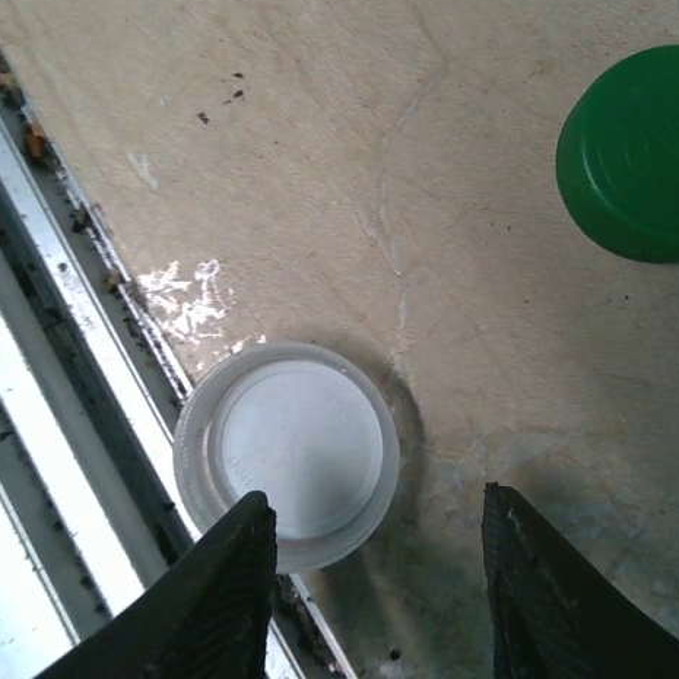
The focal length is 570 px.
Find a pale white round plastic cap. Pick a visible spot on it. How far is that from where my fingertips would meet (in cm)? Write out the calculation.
Where the fingertips would meet: pixel (379, 520), depth ≈ 9.6 cm
Pale white round plastic cap: pixel (286, 453), depth ≈ 11.5 cm
Forward = object depth - fingertip depth = 11.5 - 9.6 = 1.9 cm
Right of the fingertips ≈ -1.8 cm
Down from the fingertips ≈ -0.7 cm
Total distance = sqrt(forward^2 + right^2 + down^2) = sqrt(1.9^2 + (-1.8)^2 + (-0.7)^2) = 2.7 cm
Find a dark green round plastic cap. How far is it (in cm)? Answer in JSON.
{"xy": [670, 151], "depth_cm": 10.7}
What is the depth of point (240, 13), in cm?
12.2
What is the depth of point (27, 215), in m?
0.125
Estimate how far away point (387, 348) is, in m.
0.115
